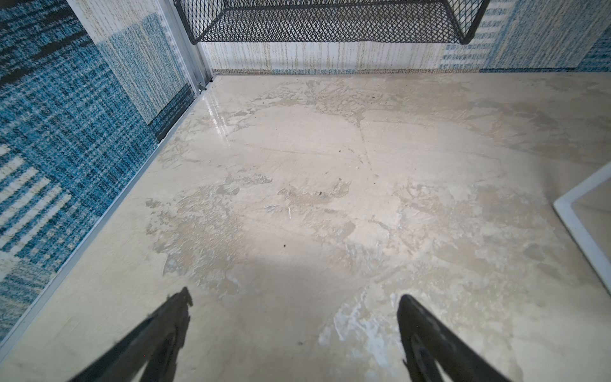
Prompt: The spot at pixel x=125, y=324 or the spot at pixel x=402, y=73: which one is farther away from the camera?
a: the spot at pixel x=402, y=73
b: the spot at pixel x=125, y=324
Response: a

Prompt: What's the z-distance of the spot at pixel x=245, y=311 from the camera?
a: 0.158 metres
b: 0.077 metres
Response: a

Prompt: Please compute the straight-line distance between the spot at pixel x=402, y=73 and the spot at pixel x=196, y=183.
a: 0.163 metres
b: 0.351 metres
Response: b

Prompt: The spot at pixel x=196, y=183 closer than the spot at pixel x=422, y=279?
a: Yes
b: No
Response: b

